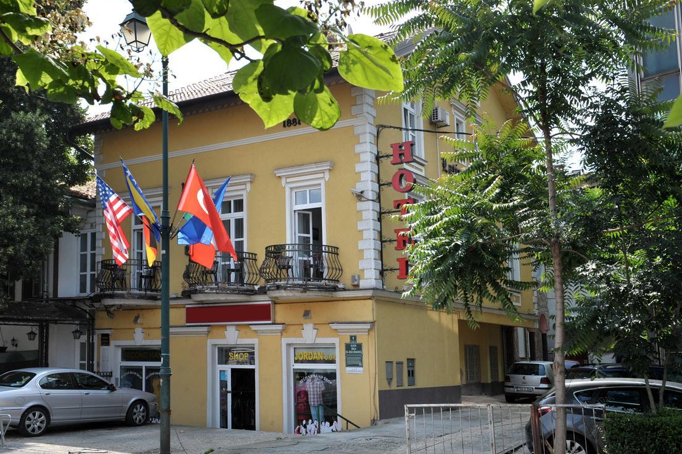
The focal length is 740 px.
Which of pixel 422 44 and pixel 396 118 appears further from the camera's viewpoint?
pixel 396 118

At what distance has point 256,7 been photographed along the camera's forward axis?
86.7 inches

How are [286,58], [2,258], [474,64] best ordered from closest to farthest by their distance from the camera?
[286,58], [474,64], [2,258]

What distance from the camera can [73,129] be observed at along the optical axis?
918 inches

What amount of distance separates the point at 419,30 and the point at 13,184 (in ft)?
44.8

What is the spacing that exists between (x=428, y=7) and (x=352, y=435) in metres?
9.76

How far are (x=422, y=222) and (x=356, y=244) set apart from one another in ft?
28.2

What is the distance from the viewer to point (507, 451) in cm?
1196

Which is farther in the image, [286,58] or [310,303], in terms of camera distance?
[310,303]

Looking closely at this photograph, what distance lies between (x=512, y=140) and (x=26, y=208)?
46.2 feet

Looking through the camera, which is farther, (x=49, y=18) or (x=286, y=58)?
(x=49, y=18)

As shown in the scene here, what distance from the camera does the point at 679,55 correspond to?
23710 millimetres

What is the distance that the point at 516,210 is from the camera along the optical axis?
10629 mm

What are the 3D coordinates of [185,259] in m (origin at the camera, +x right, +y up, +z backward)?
(-4.53, -0.94, -21.83)

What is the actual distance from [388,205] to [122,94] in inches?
642

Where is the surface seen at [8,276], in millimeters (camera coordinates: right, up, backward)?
(-9351, -1396, -21151)

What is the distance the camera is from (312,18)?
2.62 m

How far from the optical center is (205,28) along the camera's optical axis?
2.41m

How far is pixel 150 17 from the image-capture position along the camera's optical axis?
2.48m

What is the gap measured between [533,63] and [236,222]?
13.0 meters

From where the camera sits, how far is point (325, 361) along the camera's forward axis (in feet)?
63.6

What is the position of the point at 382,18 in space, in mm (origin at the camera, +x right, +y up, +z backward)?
(583, 2914, -10356)

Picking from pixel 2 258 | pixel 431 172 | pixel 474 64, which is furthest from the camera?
pixel 431 172
